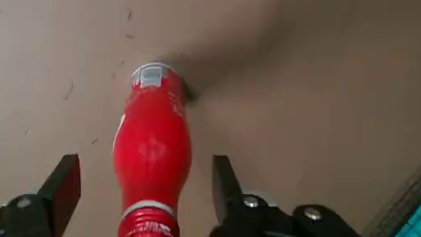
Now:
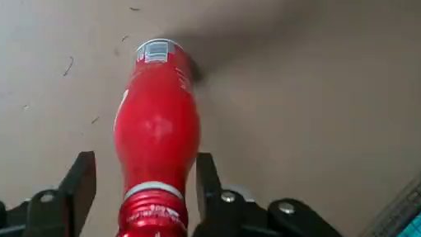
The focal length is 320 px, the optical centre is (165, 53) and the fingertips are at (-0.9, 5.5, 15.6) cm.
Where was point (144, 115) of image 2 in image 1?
[140, 139]
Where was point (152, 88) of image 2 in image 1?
[146, 113]
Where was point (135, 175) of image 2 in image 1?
[132, 195]
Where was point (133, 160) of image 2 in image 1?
[131, 181]
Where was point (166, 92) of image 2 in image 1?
[160, 116]
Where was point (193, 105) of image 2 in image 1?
[185, 127]
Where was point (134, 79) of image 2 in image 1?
[130, 104]
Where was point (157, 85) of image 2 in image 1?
[152, 110]
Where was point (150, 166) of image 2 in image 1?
[145, 186]
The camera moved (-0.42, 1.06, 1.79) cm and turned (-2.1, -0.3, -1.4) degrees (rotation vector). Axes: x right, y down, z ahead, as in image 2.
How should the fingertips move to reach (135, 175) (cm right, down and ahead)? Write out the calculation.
Match in image 1: (132, 195)
Lens distortion: small
With the camera's turn undone = (132, 195) rotated by (2.1, 0.3, 1.4) degrees = (131, 180)
Shift in y = 180 - 175 = 5 px, too small to triangulate
Depth: about 14.1 cm
Right of the camera = (x - centre x) * depth / focal length = (135 - 165) * 14.1 / 320 = -1.3 cm
Down from the camera = (y - centre y) * depth / focal length = (175 - 53) * 14.1 / 320 = 5.4 cm
From the fingertips = (right, down, depth) - fingertips = (-1.3, 5.4, 14.1) - (-0.9, 5.5, 15.6) = (-0.4, -0.1, -1.5) cm
Would the fingertips close on that exact spot? yes
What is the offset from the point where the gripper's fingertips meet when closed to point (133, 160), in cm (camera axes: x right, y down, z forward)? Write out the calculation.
Match in image 1: (131, 181)
Lens distortion: small
With the camera's turn undone = (131, 181) rotated by (2.1, 0.3, 1.4) degrees = (130, 167)
Shift in y = 167 - 160 = 7 px, too small to triangulate
Depth: about 14.9 cm
Right of the camera = (x - centre x) * depth / focal length = (133 - 165) * 14.9 / 320 = -1.5 cm
Down from the camera = (y - centre y) * depth / focal length = (160 - 53) * 14.9 / 320 = 5.0 cm
From the fingertips = (right, down, depth) - fingertips = (-1.5, 5.0, 14.9) - (-0.9, 5.5, 15.6) = (-0.6, -0.5, -0.7) cm
Would the fingertips close on that exact spot? yes
